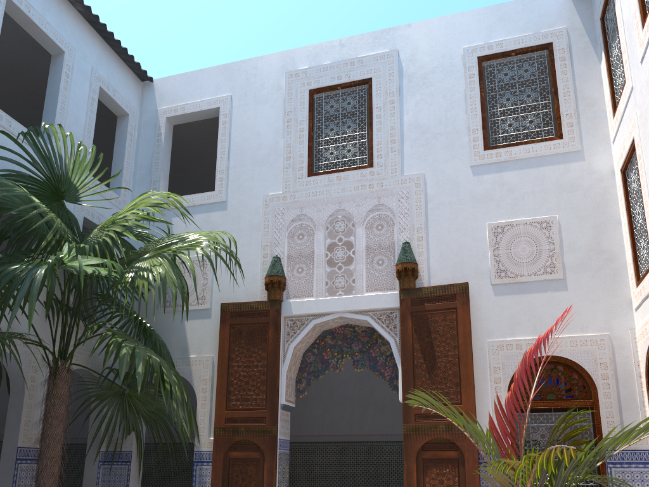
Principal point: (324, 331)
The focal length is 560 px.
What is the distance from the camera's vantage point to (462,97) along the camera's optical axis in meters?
5.06

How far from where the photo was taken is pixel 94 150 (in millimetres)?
4091

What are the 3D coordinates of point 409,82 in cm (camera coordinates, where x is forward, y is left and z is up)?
(526, -80, 236)

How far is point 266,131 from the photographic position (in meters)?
5.61

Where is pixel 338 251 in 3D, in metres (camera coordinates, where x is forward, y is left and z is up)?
(5.05, -0.13, 0.73)

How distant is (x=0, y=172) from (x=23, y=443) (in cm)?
213

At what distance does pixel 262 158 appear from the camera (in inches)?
218

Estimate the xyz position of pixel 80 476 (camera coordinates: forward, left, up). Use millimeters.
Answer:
(8491, 3737, -2221)

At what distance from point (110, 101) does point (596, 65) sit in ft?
15.3

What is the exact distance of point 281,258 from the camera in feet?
17.1

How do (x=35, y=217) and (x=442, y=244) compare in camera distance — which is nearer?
(x=35, y=217)

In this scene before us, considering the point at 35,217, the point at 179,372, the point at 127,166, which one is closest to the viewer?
the point at 35,217

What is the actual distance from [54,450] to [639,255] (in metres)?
4.48

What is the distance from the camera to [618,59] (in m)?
4.55

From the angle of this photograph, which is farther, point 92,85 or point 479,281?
point 92,85

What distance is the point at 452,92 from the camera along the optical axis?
16.7 ft

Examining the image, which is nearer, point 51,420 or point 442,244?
point 51,420

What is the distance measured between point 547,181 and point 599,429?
206 centimetres

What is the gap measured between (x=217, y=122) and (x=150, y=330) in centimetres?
341

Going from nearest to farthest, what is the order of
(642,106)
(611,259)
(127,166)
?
(642,106), (611,259), (127,166)

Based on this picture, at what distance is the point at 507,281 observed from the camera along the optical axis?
179 inches

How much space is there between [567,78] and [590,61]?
236 mm

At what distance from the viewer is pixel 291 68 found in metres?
5.70
